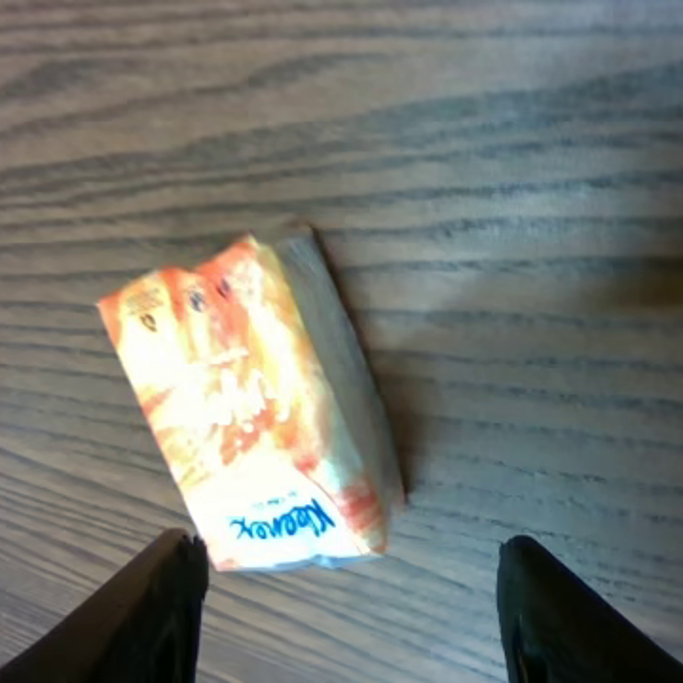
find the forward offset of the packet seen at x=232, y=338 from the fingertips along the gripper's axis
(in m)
Approximately 0.046 meters.

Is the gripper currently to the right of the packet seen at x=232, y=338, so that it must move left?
Yep.

